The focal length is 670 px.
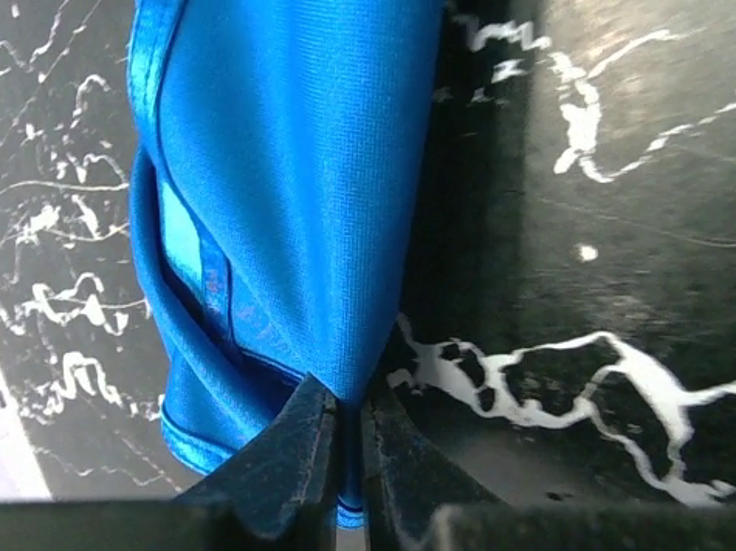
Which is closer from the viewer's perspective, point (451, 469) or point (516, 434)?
point (451, 469)

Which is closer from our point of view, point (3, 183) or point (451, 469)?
point (451, 469)

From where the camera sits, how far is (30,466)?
0.503m

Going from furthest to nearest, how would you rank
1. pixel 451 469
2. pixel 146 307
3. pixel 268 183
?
pixel 146 307 > pixel 268 183 > pixel 451 469

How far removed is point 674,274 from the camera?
0.320 feet

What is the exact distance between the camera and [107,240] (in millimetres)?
256

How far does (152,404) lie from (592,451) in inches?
8.02

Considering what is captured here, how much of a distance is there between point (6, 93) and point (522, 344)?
0.264 m

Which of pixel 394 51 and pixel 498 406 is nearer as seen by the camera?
pixel 394 51

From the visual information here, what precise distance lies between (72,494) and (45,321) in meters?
0.152

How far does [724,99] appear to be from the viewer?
86 millimetres

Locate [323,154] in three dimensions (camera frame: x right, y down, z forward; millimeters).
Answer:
(-7, -19, 107)

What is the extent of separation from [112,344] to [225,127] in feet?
0.651

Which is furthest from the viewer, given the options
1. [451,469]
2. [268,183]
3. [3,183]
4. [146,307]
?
[3,183]

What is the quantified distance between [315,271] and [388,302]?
1.4cm

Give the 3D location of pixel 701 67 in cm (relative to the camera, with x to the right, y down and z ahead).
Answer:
(4.3, -2.7, 8.7)

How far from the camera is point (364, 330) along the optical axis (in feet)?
0.382

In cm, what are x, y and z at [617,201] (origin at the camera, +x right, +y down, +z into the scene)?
(3.7, -1.1, 10.1)

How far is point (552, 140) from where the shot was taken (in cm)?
10.6

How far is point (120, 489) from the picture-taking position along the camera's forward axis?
0.351 m

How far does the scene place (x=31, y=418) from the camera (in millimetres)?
463

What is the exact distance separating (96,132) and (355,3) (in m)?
0.161

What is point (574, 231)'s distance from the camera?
108mm
